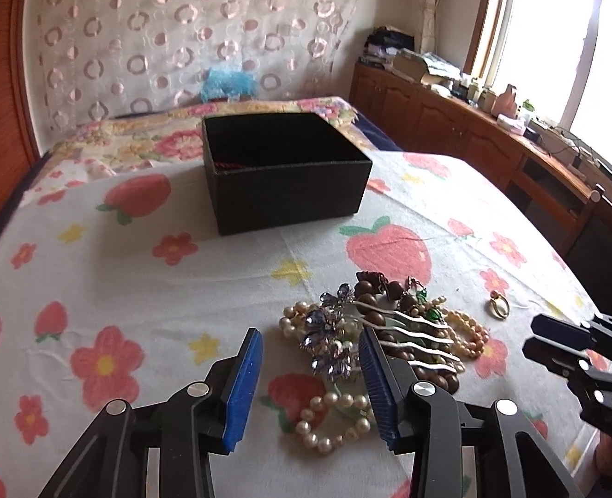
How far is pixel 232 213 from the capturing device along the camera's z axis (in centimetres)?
20.6

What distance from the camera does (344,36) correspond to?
168.8 cm

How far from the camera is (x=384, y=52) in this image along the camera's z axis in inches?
66.05

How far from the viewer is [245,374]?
0.087m

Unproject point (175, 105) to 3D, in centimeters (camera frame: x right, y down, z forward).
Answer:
(-91.9, -102.4, 166.9)

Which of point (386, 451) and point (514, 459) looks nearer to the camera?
point (514, 459)

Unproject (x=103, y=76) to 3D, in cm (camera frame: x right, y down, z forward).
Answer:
(-134.6, -116.8, 125.8)

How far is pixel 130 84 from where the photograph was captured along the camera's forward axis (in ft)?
4.603

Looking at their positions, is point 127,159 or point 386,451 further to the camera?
point 127,159

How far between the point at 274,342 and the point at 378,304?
0.071 metres

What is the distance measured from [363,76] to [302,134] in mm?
2023

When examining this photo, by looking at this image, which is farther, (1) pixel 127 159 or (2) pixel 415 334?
(1) pixel 127 159

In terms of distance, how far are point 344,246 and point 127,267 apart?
0.567ft

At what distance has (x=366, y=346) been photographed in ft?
0.336

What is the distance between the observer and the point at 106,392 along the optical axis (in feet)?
0.388

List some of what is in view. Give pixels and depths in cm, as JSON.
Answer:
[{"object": "black box", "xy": [284, 172], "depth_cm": 19.7}]

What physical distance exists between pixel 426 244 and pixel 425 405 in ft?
0.667

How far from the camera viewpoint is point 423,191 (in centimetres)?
31.7
